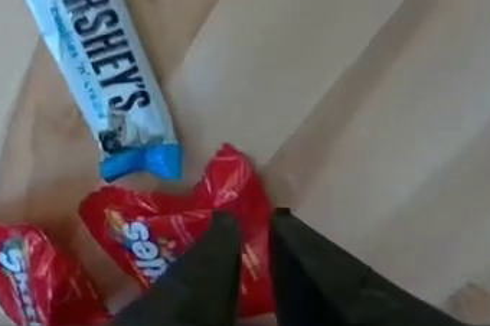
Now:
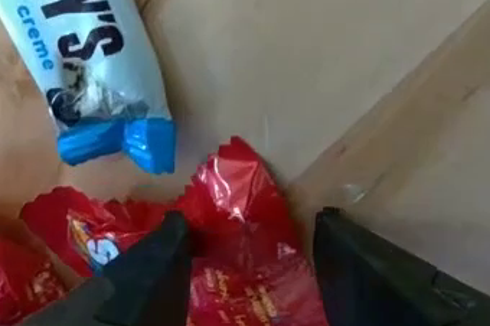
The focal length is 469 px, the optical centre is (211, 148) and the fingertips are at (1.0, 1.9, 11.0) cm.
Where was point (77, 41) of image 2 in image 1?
[121, 100]
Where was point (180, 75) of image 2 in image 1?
[182, 116]
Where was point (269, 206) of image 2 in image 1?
[250, 185]
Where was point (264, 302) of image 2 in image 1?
[249, 254]
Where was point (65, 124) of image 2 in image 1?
[108, 153]
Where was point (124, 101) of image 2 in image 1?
[149, 135]
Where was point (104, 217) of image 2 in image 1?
[137, 204]
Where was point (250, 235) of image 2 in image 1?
[239, 208]
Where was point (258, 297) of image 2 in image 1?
[245, 252]
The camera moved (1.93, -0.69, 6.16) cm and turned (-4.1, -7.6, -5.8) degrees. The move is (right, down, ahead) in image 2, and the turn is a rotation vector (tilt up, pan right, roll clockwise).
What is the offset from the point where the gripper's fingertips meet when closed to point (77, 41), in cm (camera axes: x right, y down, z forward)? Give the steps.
Same point in image 1: (121, 100)
Lens distortion: small
Corrected for the turn = (121, 100) rotated by (4.1, 7.6, 5.8) degrees = (191, 61)
Parallax in x = 191 - 77 = 114 px
Pixels from centre = 191 - 211 = -20 px
Depth = (focal length * move right - pixels from centre * move ahead) / parallax = (469 * 1.93 - (-20) * 6.16) / 114 = (905.17 - (-123.2)) / 114 = 1028.37 / 114 = 9.0 cm
Right of the camera = (x - centre x) * depth / focal length = (77 - 211) * 9.0 / 469 = -2.6 cm
Down from the camera = (y - centre y) * depth / focal length = (41 - 148) * 9.0 / 469 = -2.1 cm
From the fingertips = (right, down, depth) - fingertips = (-2.6, -2.1, 9.0) - (1.0, 1.9, 11.0) = (-3.6, -4.0, -2.0) cm
Would closing now pinch that exact spot? no
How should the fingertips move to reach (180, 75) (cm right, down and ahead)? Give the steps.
Same point in image 1: (182, 116)
Lens distortion: small
Corrected for the turn = (182, 116) rotated by (4.1, 7.6, 5.8) degrees = (249, 82)
Parallax in x = 249 - 180 = 69 px
Pixels from centre = 249 - 211 = 38 px
Depth = (focal length * move right - pixels from centre * move ahead) / parallax = (469 * 1.93 - 38 * 6.16) / 69 = (905.17 - 234.08) / 69 = 671.09 / 69 = 9.7 cm
Right of the camera = (x - centre x) * depth / focal length = (180 - 211) * 9.7 / 469 = -0.6 cm
Down from the camera = (y - centre y) * depth / focal length = (75 - 148) * 9.7 / 469 = -1.5 cm
From the fingertips = (right, down, depth) - fingertips = (-0.6, -1.5, 9.7) - (1.0, 1.9, 11.0) = (-1.6, -3.4, -1.3) cm
Would closing now pinch that exact spot? no
